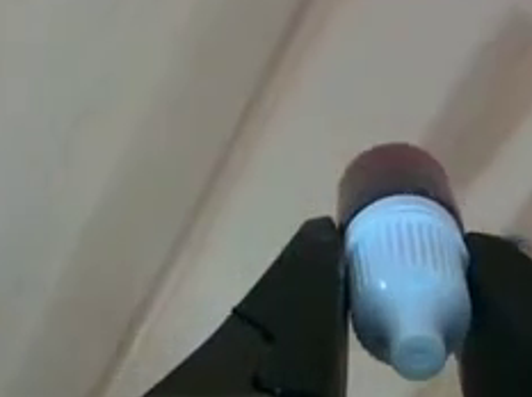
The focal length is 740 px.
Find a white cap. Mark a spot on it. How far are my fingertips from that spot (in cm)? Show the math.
Where the fingertips would meet: pixel (410, 259), depth ≈ 11.0 cm
White cap: pixel (405, 233), depth ≈ 9.1 cm
Forward = object depth − fingertip depth = 9.1 − 11.0 = -1.9 cm
Right of the fingertips ≈ -0.2 cm
Down from the fingertips ≈ -0.6 cm
Total distance = √(forward² + right² + down²) = √((-1.9)² + (-0.2)² + (-0.6)²) = 2.0 cm
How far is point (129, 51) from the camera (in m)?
0.226
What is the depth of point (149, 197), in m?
0.239
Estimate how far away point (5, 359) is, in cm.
25.3
